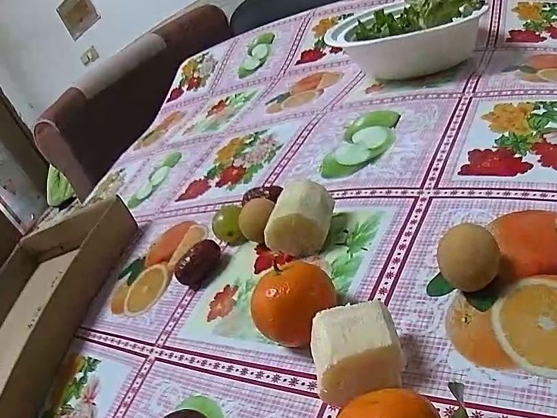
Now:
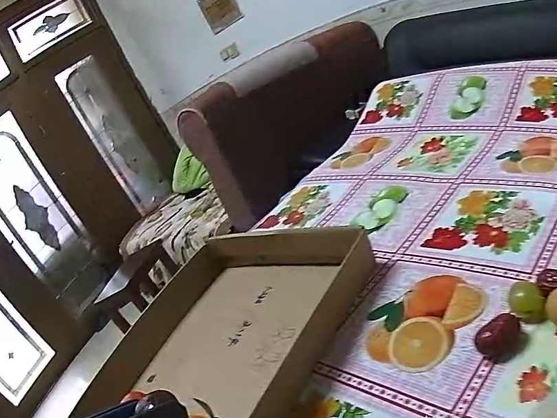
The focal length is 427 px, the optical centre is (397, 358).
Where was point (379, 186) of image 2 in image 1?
[162, 157]
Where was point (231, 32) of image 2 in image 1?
[89, 35]
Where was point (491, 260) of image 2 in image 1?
[223, 197]
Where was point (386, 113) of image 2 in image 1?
[187, 87]
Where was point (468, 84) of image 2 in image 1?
[258, 42]
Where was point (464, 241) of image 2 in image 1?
[208, 186]
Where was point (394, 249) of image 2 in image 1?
[155, 210]
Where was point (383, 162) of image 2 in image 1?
[173, 134]
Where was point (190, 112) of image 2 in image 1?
[43, 123]
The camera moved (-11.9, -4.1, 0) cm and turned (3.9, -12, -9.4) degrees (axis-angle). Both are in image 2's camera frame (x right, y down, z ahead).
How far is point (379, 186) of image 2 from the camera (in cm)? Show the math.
Same point in image 1: (162, 157)
Lens distortion: too large to triangulate
Depth by eye ≈ 44.6 cm
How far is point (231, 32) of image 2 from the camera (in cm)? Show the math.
Same point in image 1: (89, 35)
Lens distortion: too large to triangulate
Depth by eye ≈ 183.4 cm
